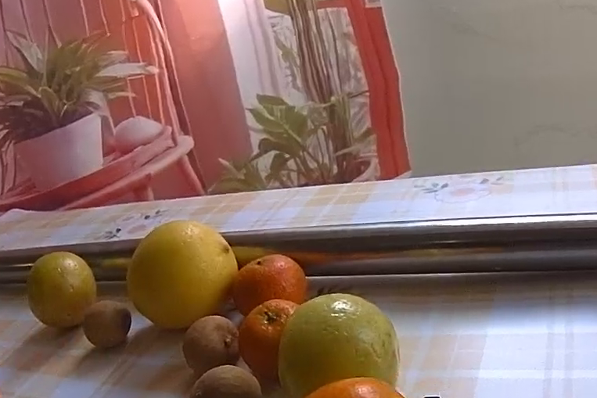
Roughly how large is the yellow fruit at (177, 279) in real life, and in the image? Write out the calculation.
Real span ≈ 5.8 cm
Edge pixels: (159, 326), (200, 223)
Apparent span = sqrt((200 - 159)^2 + (326 - 223)^2) = 111 px
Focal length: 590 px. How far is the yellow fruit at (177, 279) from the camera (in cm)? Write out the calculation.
Depth = focal length * real span / apparent span = 590 * 5.8 / 111 = 30.8 cm
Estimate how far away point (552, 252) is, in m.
0.268
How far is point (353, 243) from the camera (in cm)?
30.5
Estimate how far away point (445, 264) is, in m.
0.289
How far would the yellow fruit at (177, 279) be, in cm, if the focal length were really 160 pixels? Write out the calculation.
Depth = focal length * real span / apparent span = 160 * 5.8 / 111 = 8.4 cm
